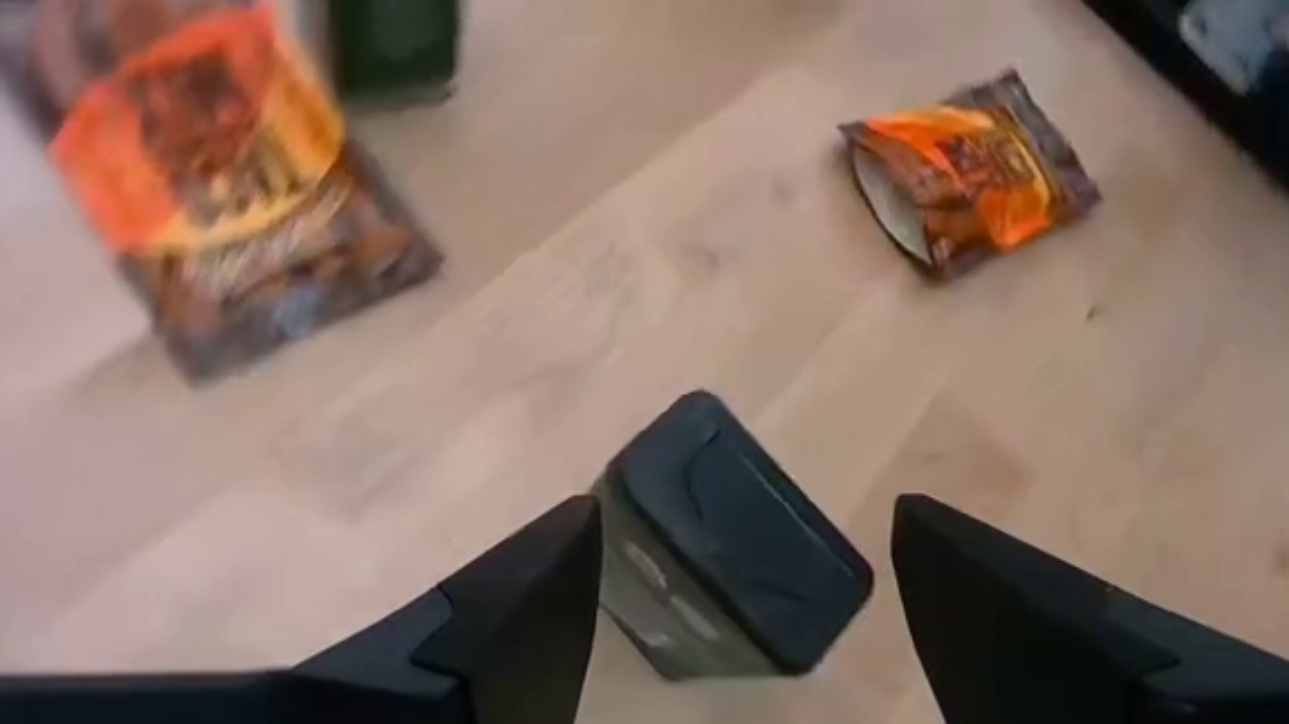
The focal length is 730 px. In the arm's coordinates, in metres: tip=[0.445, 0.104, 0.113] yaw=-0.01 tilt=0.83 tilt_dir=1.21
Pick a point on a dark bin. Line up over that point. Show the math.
Dark bin: at (736, 590)
Going straight down, the gripper lands at: (570, 632)
Offset right in the image: about 0.014 m
Offset up in the image: about -0.001 m
Image right, in the arm's axes = (cos(yaw), sin(yaw)) = (cos(-0.01), sin(-0.01)) = (1.000, -0.010)
Image up, in the arm's axes = (-sin(yaw), cos(yaw)) = (0.010, 1.000)
Move = offset right * image right + offset up * image up = 0.014 * (1.000, -0.010) + (-0.001) * (0.010, 1.000) = (0.014, -0.001) m
Goal = tip + move = (0.445, 0.104) + (0.014, -0.001) = (0.459, 0.103) m
Length of the move = sqrt(0.014^2 + (-0.001)^2) = 0.014 m
Lined up to begin with (within 0.02 m)? 0.014 < 0.02, so yes
